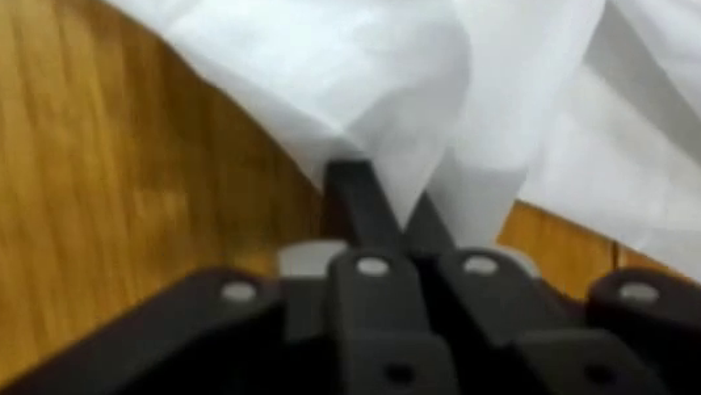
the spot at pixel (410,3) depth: 16.0 centimeters.
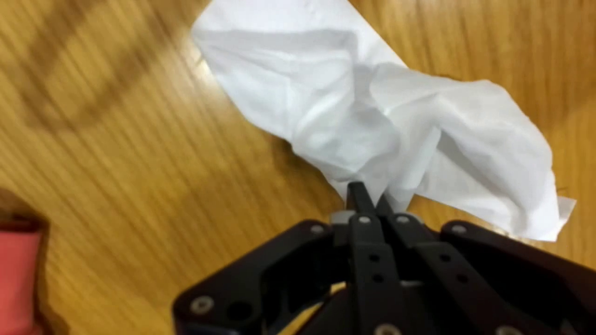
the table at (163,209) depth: 19.3 centimeters.
